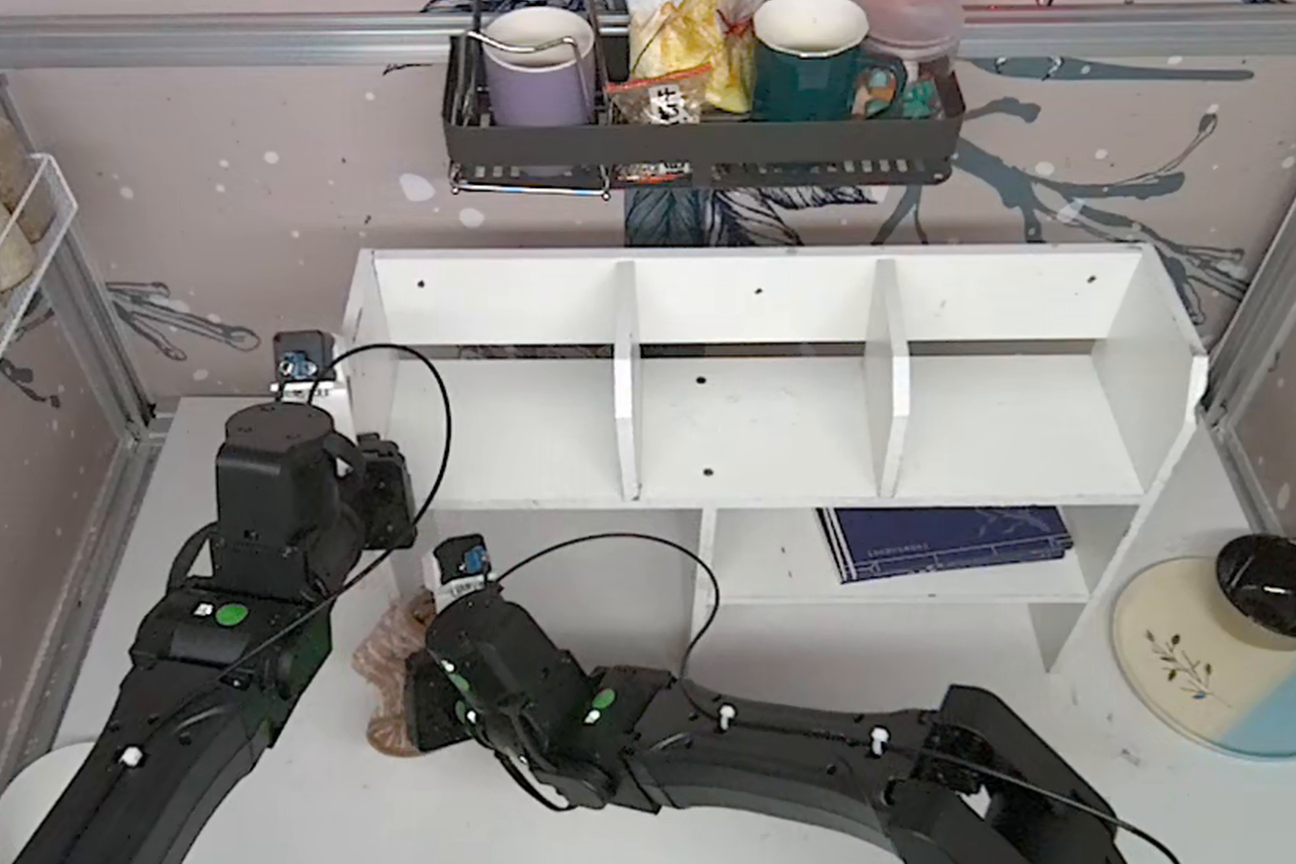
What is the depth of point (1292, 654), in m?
1.009
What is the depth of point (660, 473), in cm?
84.3
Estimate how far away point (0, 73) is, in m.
0.966
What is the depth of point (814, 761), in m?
0.588
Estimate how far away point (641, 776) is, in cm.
66.5
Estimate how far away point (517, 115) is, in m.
0.850
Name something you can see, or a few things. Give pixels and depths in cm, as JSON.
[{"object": "pink lidded jar", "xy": [916, 25], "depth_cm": 85.7}, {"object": "lilac mug", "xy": [539, 58], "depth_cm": 81.6}, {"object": "green mug", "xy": [811, 58], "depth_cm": 80.9}, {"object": "dark blue book", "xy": [866, 538], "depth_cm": 92.5}]
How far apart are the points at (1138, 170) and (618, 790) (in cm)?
82.0
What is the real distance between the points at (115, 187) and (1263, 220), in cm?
112.7
